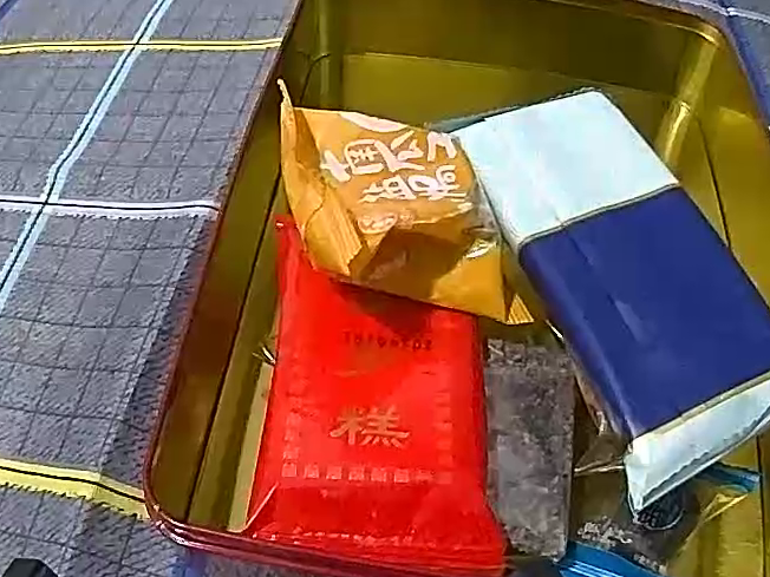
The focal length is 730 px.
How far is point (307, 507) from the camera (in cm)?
16.3
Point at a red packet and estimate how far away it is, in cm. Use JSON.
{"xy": [373, 448], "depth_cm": 16.7}
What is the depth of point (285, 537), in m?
0.163
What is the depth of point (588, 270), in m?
0.166
